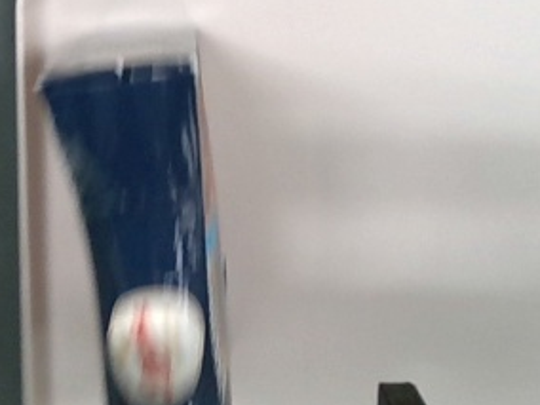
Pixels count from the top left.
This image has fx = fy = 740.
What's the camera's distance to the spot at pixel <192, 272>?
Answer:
0.212 m
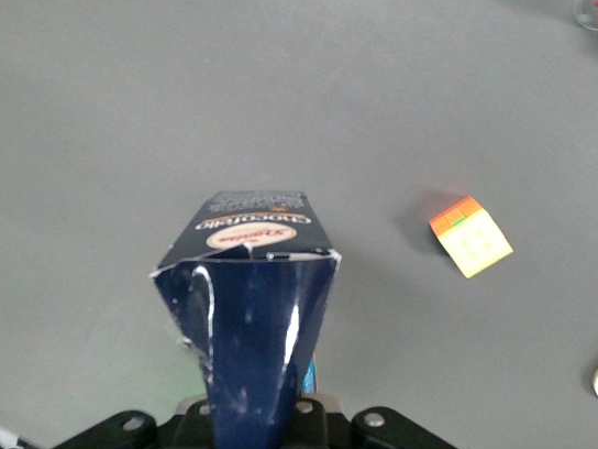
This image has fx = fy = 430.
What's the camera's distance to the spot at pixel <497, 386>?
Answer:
0.541 m
